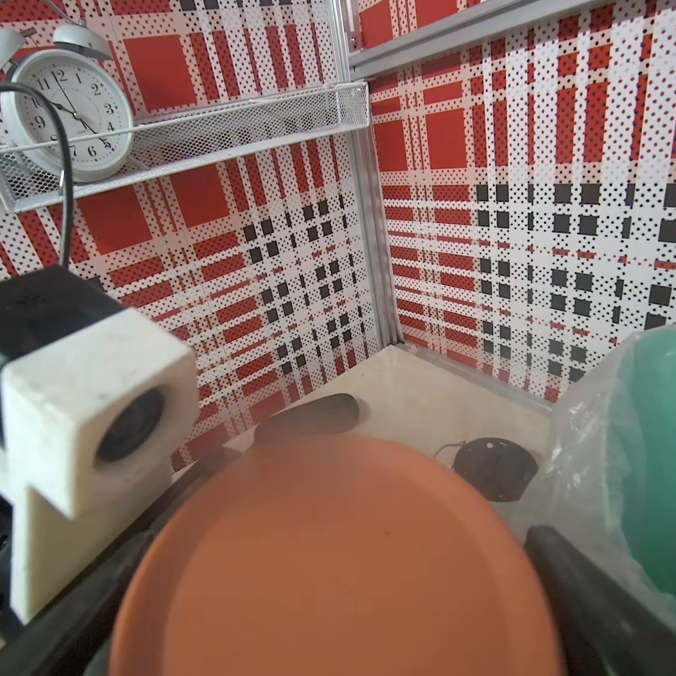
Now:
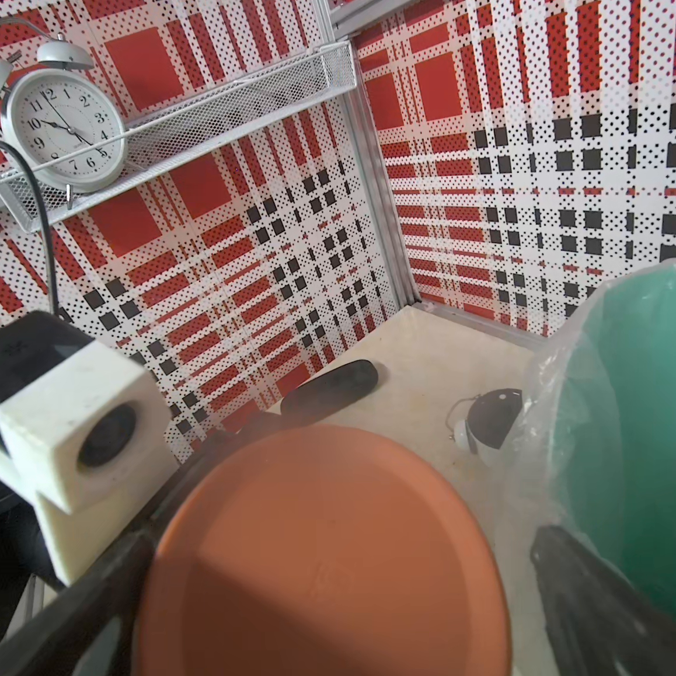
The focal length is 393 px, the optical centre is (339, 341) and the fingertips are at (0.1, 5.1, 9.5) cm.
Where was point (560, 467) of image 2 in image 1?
[618, 519]
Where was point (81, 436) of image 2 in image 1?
[110, 416]
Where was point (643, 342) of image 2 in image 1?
[660, 399]
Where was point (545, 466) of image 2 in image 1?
[602, 515]
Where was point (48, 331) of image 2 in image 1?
[73, 288]
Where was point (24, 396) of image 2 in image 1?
[42, 357]
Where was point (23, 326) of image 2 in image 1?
[40, 279]
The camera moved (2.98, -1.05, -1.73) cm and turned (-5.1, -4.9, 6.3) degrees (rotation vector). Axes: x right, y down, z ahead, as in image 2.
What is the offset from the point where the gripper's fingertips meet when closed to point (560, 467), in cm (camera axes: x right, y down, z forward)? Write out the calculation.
Match in image 1: (618, 519)
Lens distortion: small
With the camera's turn undone = (618, 519) rotated by (5.1, 4.9, -6.3) degrees = (678, 455)
Parallax in x = 678 - 560 = 118 px
Pixels from centre = 678 - 339 = 339 px
Depth = (focal length * move right - pixels from centre * move ahead) / parallax = (393 * 2.98 - 339 * (-1.73)) / 118 = (1171.14 - (-586.47)) / 118 = 1757.61 / 118 = 14.9 cm
Right of the camera ~ 8.4 cm
Down from the camera ~ 4.5 cm
Offset = (right, down, depth) - fingertips = (8.4, 4.5, 14.9) - (0.1, 5.1, 9.5) = (8.3, -0.6, 5.4) cm
Between the fingers? no
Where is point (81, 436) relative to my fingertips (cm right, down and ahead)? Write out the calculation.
Match in image 1: (110, 416)
Lens distortion: small
With the camera's turn undone = (110, 416) rotated by (5.1, 4.9, -6.3) degrees = (163, 399)
Parallax in x = 163 - 81 = 82 px
Pixels from centre = 163 - 339 = -176 px
Depth = (focal length * move right - pixels from centre * move ahead) / parallax = (393 * 2.98 - (-176) * (-1.73)) / 82 = (1171.14 - 304.48) / 82 = 866.66 / 82 = 10.6 cm
Right of the camera ~ -7.0 cm
Down from the camera ~ 2.4 cm
Offset = (right, down, depth) - fingertips = (-7.0, 2.4, 10.6) - (0.1, 5.1, 9.5) = (-7.1, -2.7, 1.1) cm
Between the fingers? no
